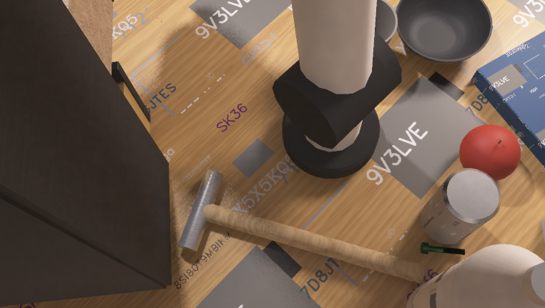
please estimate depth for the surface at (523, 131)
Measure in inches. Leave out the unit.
28.5

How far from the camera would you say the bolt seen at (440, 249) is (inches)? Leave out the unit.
26.6

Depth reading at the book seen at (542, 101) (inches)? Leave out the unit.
28.5

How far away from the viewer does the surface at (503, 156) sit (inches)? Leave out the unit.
25.9

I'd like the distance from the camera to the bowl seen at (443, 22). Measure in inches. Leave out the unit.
32.0

